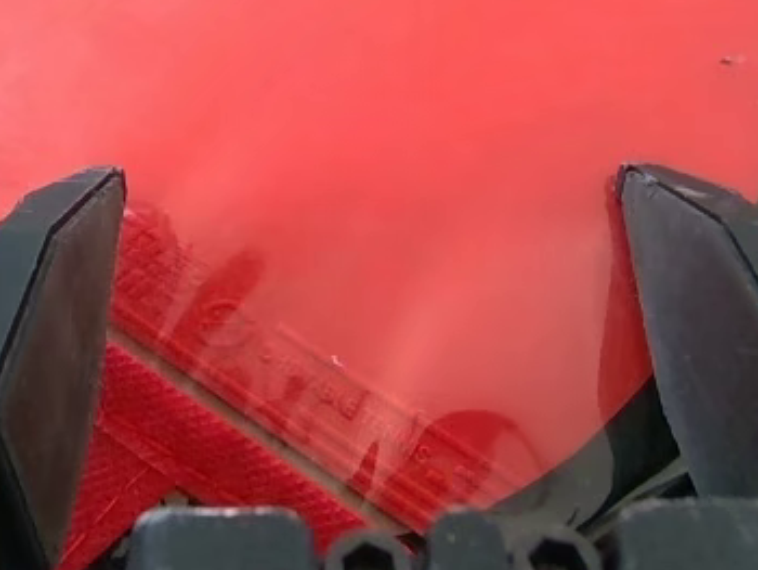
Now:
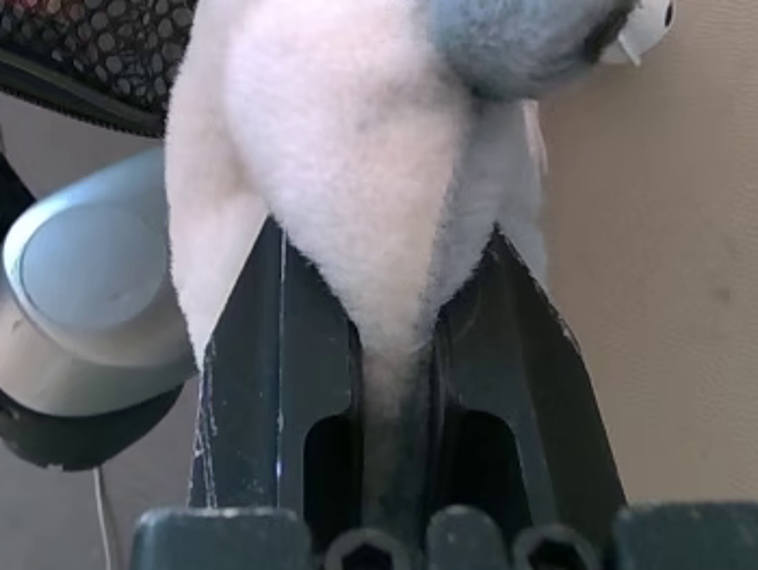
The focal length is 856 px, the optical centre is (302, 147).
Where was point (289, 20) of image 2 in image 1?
out of view
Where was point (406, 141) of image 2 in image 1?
out of view
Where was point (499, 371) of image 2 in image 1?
on the gripper
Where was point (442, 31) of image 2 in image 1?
out of view
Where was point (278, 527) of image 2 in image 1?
on the gripper
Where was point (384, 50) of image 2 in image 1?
out of view
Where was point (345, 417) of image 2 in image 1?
on the gripper
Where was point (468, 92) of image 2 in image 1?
out of view
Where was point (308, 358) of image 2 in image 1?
on the gripper
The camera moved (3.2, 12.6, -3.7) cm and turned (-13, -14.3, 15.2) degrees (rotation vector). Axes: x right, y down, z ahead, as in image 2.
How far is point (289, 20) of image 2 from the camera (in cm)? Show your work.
Same point in image 1: out of view, so can't triangulate
Depth by eye ≈ 10.2 cm
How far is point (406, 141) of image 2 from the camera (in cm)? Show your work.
Same point in image 1: out of view, so can't triangulate
Depth by eye ≈ 9.7 cm
